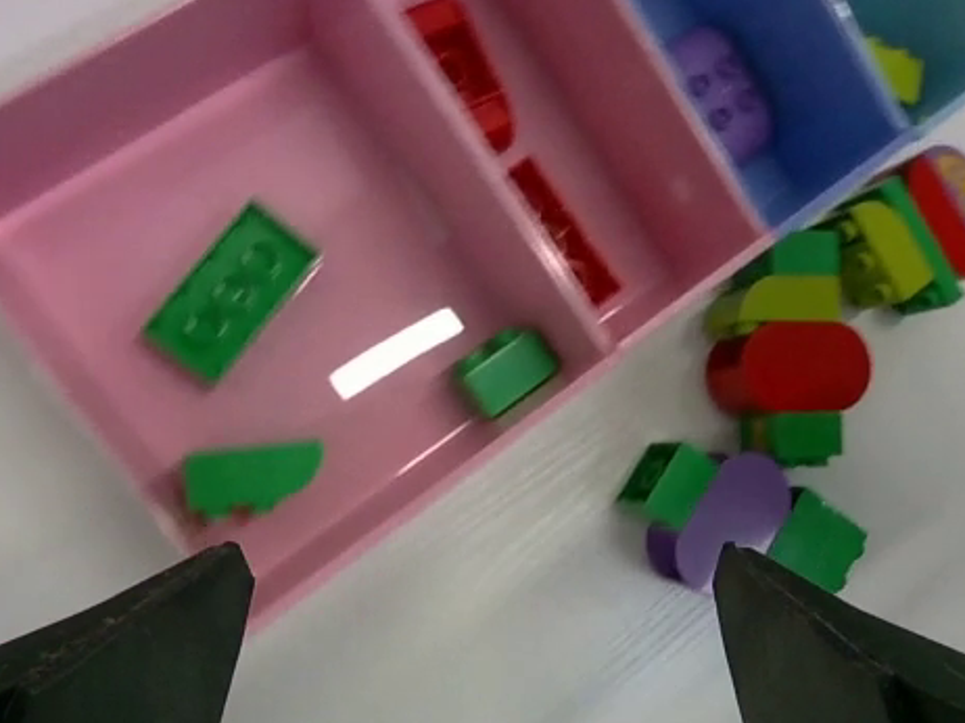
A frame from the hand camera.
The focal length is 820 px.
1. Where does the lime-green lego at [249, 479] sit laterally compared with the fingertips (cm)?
8.4 centimeters to the left.
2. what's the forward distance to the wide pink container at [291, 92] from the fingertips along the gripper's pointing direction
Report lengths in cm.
About 22.9 centimeters.
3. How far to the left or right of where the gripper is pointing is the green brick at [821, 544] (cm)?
13.8 centimeters to the right.
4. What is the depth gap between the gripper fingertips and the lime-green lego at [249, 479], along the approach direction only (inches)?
About 3.8 inches.
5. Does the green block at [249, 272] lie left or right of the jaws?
Left.
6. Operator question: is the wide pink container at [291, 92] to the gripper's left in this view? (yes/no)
Yes.
